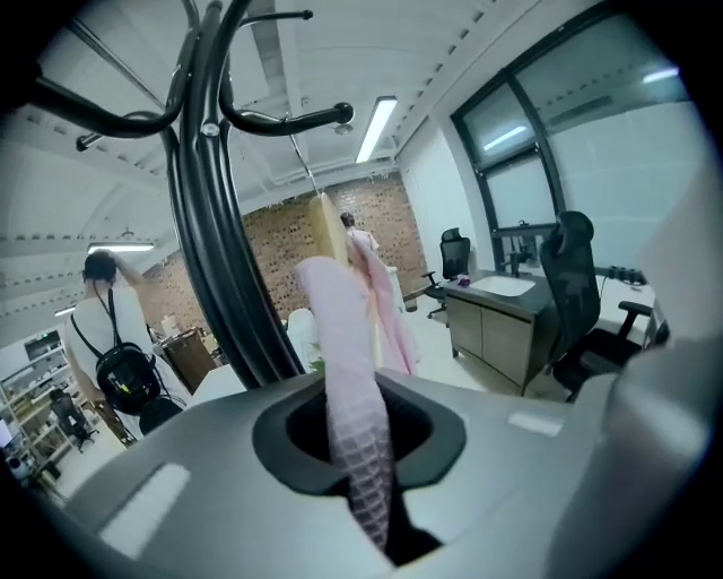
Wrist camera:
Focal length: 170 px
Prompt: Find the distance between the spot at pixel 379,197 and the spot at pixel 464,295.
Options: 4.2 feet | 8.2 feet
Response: 8.2 feet

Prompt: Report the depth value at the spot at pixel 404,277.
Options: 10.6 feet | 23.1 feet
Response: 10.6 feet

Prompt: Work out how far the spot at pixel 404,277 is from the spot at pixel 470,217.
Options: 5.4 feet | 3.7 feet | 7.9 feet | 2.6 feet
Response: 5.4 feet

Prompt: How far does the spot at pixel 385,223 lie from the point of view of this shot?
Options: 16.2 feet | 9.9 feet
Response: 9.9 feet

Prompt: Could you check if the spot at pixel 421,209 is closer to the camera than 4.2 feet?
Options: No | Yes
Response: No

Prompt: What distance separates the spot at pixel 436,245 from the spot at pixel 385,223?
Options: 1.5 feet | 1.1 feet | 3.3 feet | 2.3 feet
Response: 3.3 feet

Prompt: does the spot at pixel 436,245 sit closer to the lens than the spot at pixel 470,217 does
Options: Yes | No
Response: No

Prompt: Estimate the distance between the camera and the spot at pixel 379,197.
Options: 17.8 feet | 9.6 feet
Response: 9.6 feet

